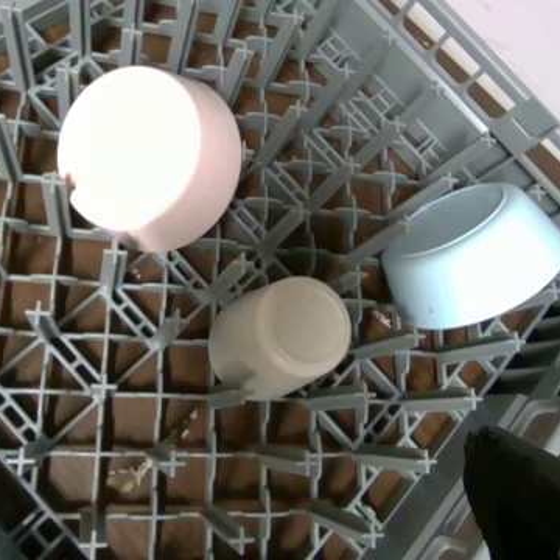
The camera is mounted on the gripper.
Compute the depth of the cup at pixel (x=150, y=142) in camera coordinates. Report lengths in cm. 28.9 cm
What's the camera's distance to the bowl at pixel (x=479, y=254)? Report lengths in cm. 29.9 cm
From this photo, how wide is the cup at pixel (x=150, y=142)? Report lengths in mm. 109 mm
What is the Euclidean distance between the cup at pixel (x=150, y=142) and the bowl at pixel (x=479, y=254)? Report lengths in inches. 8.1 in
